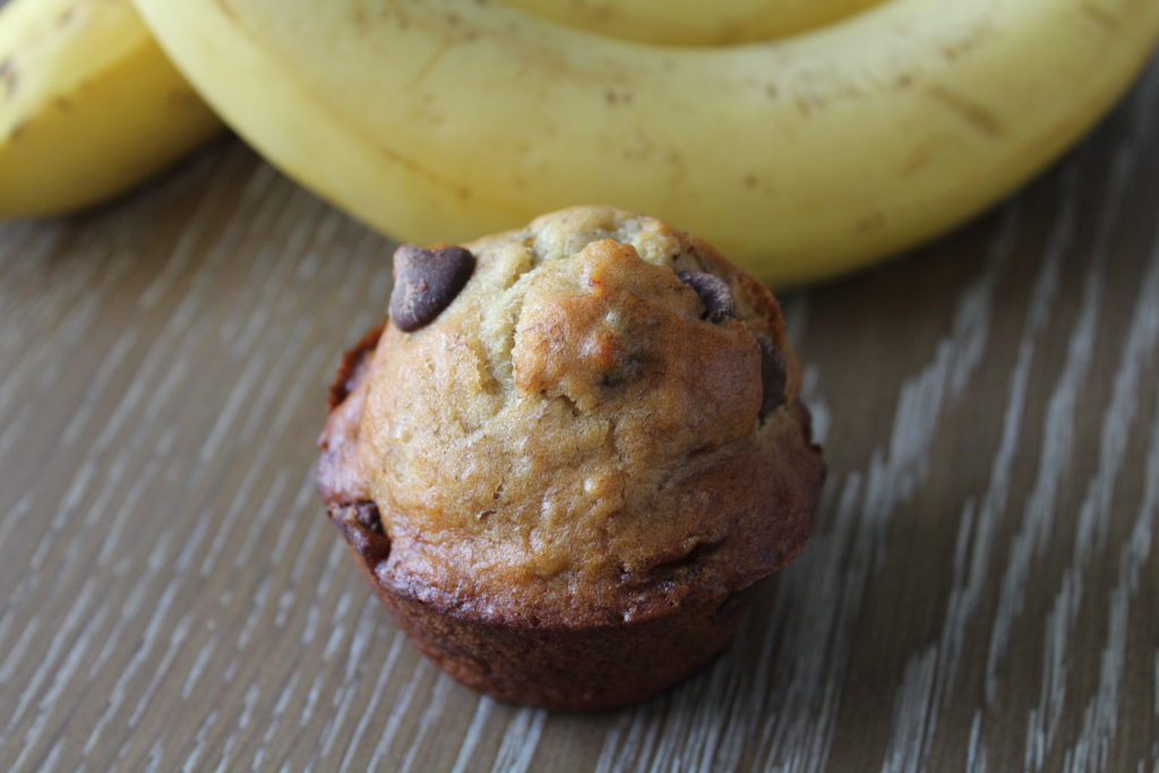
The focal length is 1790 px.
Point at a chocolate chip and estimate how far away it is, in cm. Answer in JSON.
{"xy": [427, 283], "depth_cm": 21.0}
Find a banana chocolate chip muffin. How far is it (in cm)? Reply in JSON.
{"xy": [572, 456], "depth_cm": 20.2}
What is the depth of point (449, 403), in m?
0.206
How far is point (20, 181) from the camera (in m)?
0.279
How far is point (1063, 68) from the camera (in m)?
0.255
